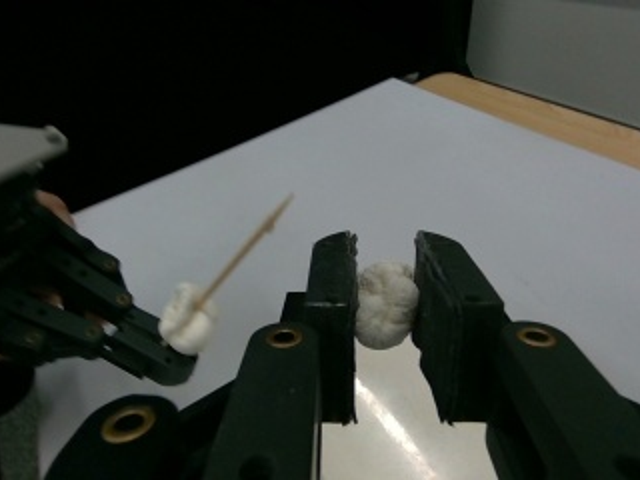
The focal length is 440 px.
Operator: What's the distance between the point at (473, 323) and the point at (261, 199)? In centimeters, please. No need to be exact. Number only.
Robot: 39
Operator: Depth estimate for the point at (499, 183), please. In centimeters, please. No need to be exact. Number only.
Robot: 39
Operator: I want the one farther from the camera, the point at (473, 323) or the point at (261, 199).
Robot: point at (261, 199)
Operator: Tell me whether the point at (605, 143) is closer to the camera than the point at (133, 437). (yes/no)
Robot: no
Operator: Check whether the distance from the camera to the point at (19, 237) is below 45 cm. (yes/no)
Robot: yes
